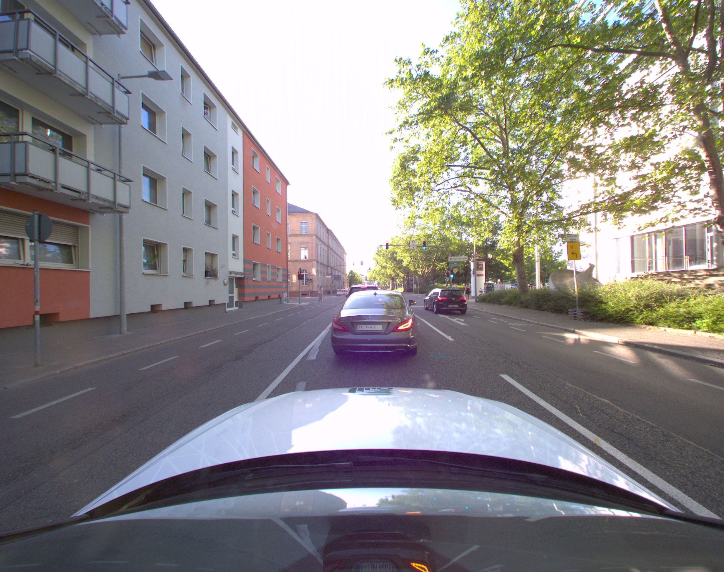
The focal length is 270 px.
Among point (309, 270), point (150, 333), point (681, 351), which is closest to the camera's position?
point (681, 351)

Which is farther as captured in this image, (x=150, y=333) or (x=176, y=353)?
(x=150, y=333)

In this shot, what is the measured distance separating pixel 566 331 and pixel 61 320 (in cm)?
1523

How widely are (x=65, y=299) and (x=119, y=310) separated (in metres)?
1.64

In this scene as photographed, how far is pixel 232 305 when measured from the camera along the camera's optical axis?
1755cm

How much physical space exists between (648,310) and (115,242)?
17.6m

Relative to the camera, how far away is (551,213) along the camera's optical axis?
60.9 ft

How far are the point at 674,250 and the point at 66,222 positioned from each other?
3691cm

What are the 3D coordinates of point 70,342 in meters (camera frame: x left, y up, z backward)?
(8.43, -1.64, -7.69)

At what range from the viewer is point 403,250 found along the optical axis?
4920 cm

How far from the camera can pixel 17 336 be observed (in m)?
6.67

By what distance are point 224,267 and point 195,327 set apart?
5.70 m

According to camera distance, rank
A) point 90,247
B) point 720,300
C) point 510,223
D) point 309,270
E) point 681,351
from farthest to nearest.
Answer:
point 309,270, point 510,223, point 90,247, point 720,300, point 681,351

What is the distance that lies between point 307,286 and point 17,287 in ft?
125

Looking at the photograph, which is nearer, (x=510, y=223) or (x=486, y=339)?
(x=486, y=339)

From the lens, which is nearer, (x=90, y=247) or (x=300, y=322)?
(x=90, y=247)

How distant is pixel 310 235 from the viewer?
44632 mm

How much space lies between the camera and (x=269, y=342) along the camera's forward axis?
7848 millimetres

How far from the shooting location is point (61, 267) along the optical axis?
7.78 meters

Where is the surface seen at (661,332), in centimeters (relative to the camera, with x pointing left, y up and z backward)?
(-828, -134, -761)

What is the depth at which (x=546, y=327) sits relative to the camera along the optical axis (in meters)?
10.0

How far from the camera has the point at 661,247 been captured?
21.2m

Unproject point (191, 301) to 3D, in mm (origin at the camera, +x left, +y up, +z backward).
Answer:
(8338, -797, -12882)
